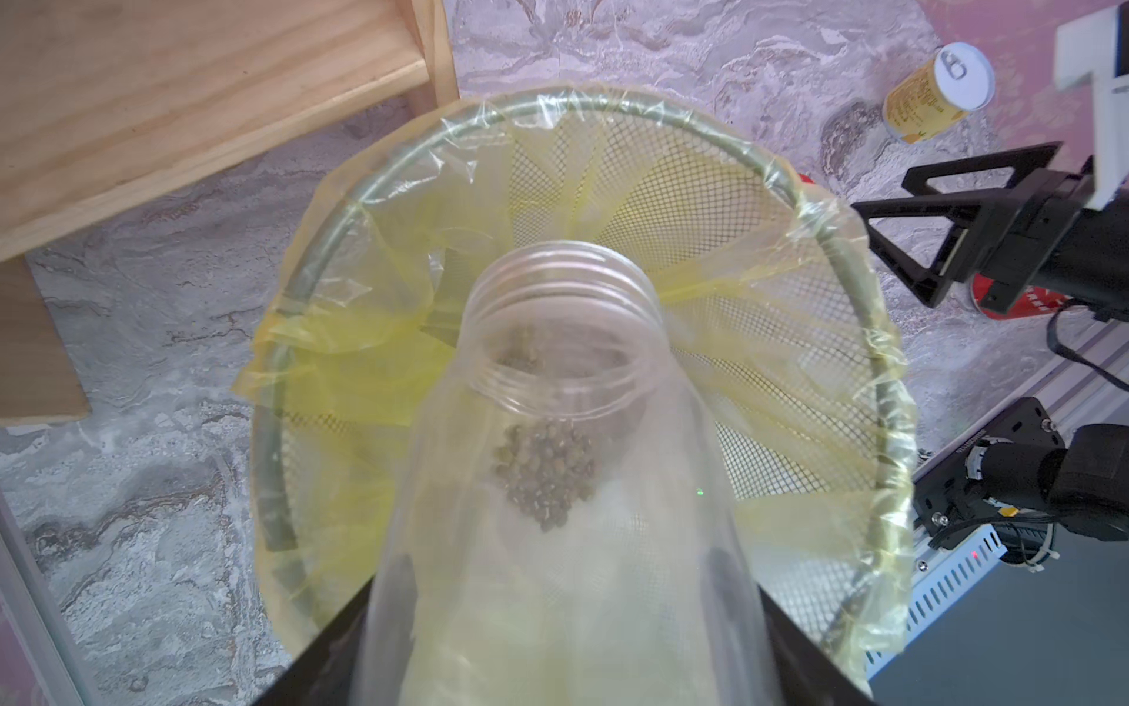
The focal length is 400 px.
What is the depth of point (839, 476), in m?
0.164
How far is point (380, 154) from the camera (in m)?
0.134
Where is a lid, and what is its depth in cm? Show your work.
Location: (962, 69)
Opposite edges: (948, 44), (980, 108)
Size in the image = sqrt((980 - 948)^2 + (108 - 44)^2) = 72 px
Physical size ≈ 7.5 cm
Depth = focal length * physical size / size in the image = 400 * 7.5 / 72 = 41.7 cm
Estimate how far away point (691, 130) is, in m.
0.154
